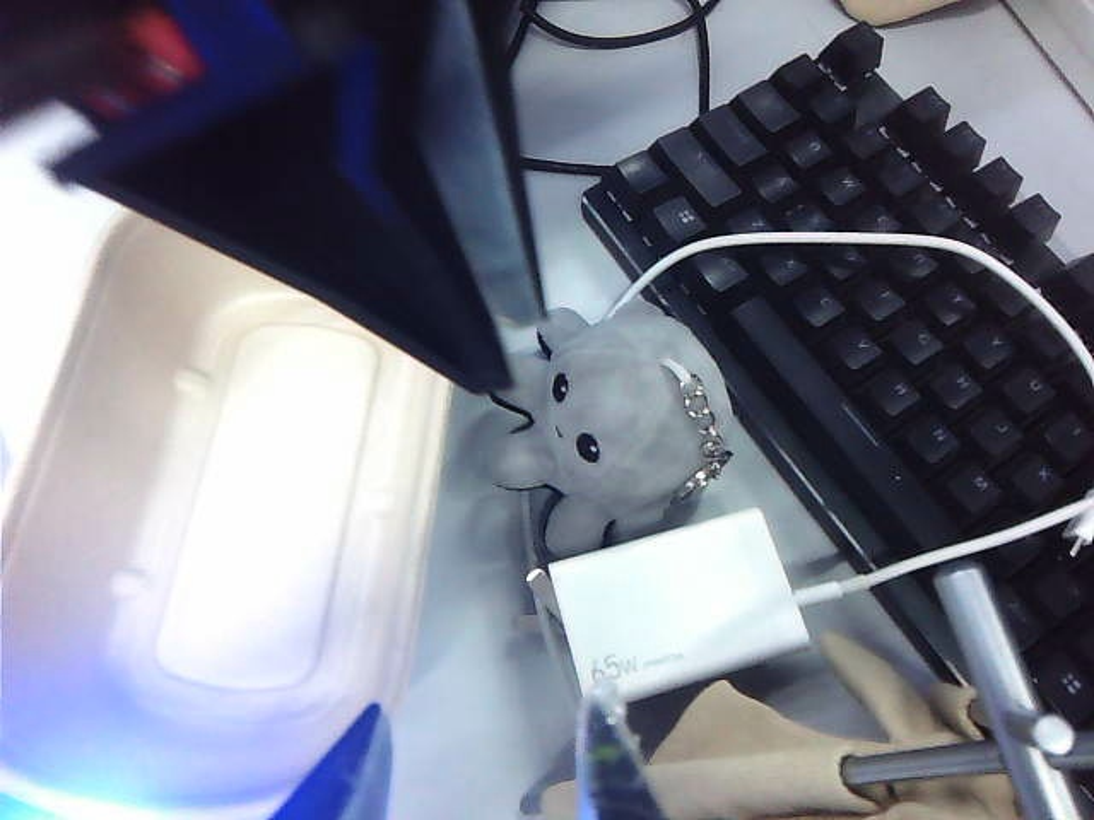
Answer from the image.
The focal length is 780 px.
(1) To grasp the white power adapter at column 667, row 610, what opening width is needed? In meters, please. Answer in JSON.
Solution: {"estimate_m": 0.042}
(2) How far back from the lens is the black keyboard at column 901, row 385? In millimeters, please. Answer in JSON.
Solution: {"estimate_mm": 259}
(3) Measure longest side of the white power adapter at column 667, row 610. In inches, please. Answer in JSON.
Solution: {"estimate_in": 2.6}
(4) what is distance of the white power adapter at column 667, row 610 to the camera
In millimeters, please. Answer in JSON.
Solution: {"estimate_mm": 224}
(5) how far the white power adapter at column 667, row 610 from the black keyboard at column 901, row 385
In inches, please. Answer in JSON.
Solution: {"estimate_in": 4.4}
